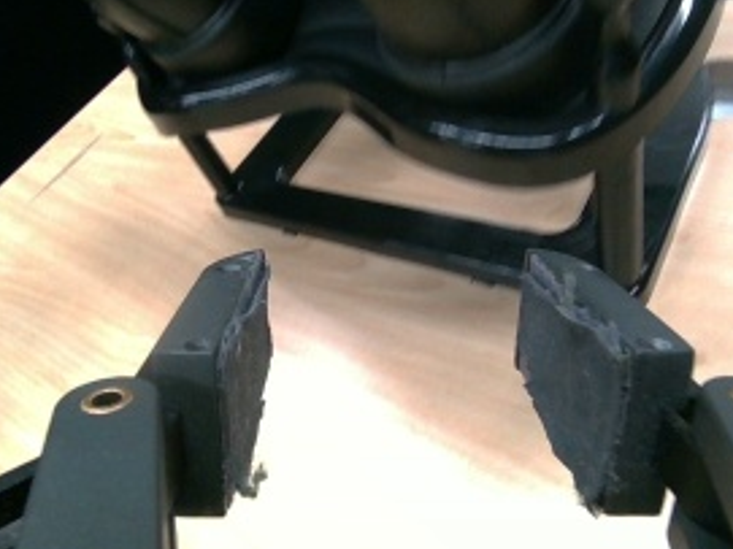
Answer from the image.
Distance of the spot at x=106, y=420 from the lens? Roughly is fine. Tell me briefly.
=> Around 7 centimeters.
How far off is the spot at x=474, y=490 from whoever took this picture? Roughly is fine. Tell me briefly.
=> Approximately 23 centimeters.
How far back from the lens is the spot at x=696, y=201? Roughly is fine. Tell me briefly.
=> Roughly 28 centimeters.
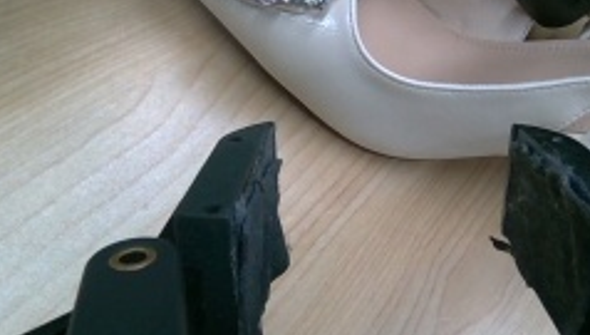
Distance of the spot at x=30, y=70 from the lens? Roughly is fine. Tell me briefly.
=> Around 17 centimeters.
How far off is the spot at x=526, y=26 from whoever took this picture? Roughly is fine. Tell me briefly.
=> Approximately 21 centimeters.
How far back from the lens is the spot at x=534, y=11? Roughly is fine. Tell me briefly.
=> Roughly 19 centimeters.
